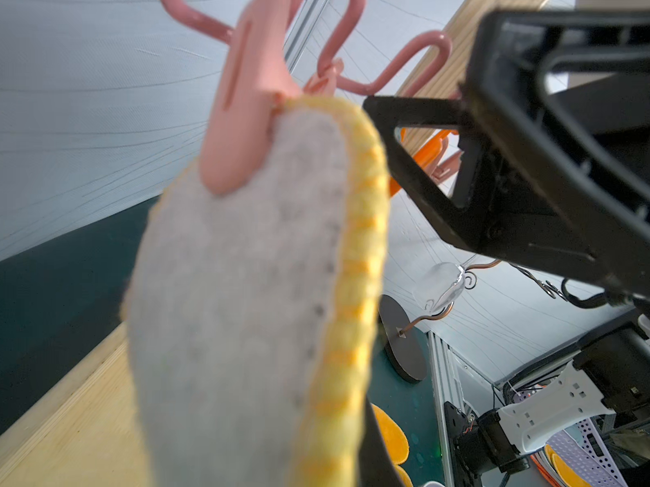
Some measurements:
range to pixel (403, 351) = 25.2 inches
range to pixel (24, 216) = 12.9 inches
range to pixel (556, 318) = 27.9 inches
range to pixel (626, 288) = 2.6 inches
